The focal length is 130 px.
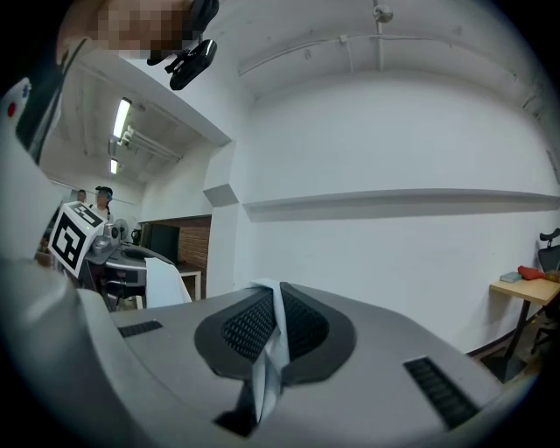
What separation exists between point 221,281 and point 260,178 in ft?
3.379

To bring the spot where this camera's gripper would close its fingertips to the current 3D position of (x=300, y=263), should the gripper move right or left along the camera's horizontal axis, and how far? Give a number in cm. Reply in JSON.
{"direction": "right", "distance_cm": 16.5}

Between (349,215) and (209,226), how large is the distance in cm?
157.9

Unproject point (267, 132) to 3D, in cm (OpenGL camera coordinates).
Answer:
(-14.2, 96.6, -125.5)

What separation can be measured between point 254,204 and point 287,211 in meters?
0.323

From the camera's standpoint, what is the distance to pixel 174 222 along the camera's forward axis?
2.047m

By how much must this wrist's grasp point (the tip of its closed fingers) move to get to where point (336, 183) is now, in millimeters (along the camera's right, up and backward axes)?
(403, 331, -770)

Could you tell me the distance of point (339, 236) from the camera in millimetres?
927

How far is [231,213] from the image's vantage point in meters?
1.215

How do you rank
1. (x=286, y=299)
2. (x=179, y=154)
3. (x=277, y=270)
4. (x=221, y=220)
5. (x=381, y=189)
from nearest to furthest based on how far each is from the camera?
(x=286, y=299), (x=381, y=189), (x=277, y=270), (x=221, y=220), (x=179, y=154)

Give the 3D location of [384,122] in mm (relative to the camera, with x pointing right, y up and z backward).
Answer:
(853, 826, -756)

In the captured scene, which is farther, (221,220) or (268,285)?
(221,220)

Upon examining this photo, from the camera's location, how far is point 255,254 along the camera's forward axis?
1199 mm

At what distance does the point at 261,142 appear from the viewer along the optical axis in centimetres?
126.4

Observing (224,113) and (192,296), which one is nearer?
(224,113)

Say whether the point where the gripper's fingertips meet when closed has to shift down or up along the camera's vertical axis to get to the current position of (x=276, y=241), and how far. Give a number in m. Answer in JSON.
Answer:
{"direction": "down", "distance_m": 0.115}

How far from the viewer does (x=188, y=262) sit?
1698 mm

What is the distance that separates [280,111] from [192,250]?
214.8 cm

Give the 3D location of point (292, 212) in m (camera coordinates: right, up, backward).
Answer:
(0.103, 0.088, -1.113)

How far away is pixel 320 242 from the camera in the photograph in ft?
3.204

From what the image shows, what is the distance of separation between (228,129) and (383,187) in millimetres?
1497

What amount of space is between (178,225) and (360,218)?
8.471ft

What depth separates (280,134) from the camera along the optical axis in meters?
1.175

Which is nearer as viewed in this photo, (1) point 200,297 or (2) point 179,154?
(1) point 200,297

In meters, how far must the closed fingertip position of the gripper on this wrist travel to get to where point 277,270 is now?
1.042

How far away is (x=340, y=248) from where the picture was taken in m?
0.908

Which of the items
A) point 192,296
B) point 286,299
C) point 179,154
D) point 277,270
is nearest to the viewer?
point 286,299
